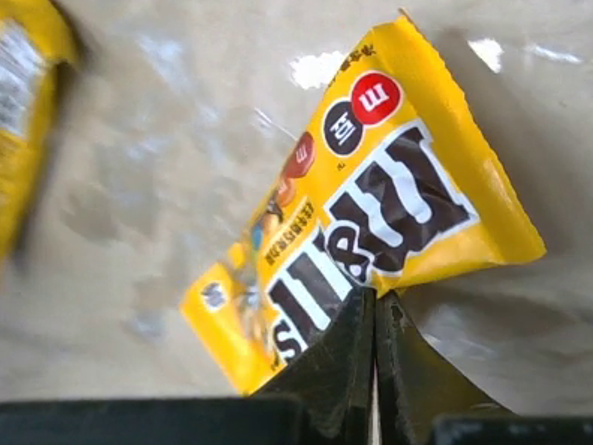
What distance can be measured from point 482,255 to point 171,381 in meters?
0.151

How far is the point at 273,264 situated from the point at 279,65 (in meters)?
0.061

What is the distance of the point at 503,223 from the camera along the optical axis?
0.404ft

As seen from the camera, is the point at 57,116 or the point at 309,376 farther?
the point at 57,116

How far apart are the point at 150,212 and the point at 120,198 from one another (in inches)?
0.67

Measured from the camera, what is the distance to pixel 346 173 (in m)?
0.141

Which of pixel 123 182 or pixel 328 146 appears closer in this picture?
pixel 328 146

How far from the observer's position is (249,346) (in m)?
0.184

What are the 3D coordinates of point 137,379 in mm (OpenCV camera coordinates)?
(-63, 63, 246)

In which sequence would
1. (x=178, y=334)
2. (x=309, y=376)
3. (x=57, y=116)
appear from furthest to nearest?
(x=57, y=116), (x=178, y=334), (x=309, y=376)

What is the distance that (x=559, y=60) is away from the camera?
13.2 cm

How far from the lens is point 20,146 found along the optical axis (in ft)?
0.794

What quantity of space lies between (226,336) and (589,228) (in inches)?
4.48

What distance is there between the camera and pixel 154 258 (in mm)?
229

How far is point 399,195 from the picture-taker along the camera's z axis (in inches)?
5.20

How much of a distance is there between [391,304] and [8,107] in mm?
174

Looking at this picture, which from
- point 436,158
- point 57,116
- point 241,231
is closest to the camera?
point 436,158

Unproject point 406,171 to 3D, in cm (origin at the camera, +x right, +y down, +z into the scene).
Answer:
(2.5, -1.1, 13.0)

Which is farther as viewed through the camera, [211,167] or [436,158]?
[211,167]

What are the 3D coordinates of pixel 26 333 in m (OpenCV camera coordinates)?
(-0.124, 0.051, 0.290)

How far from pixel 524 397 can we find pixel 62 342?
0.672 feet

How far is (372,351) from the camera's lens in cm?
10.2

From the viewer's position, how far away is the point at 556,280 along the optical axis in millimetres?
140
